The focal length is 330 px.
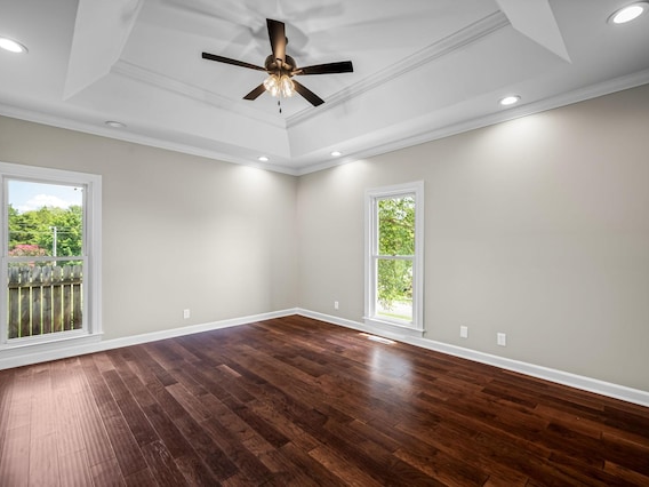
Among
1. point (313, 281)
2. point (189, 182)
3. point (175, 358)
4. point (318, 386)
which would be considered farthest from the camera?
point (313, 281)

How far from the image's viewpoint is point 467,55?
110 inches

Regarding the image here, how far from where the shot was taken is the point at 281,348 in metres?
4.04

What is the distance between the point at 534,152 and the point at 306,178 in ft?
11.6

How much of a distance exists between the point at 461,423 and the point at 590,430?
0.87 m

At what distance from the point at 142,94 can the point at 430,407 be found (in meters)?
4.10

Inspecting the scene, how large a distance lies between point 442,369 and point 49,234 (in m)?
4.50

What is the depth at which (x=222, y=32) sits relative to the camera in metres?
2.70

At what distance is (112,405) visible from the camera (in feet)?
8.64

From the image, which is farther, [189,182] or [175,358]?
[189,182]

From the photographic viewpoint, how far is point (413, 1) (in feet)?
7.67

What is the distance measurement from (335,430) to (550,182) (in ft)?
9.56

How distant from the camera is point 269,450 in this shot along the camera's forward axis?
2054 millimetres

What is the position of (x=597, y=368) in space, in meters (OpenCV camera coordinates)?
(2.36, 1.08, 2.79)

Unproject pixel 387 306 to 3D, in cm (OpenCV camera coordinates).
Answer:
(90, 90, 463)

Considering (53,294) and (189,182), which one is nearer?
(53,294)

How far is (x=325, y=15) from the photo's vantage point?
2.50 metres

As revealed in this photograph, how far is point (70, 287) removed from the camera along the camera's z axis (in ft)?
12.5

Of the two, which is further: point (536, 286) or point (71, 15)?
point (536, 286)

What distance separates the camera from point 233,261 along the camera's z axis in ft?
16.8

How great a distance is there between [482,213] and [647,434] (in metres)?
2.18

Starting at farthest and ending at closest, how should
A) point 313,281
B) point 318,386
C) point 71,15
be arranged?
point 313,281 → point 318,386 → point 71,15

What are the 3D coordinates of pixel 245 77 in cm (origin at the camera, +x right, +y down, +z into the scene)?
(-82, -173, 341)
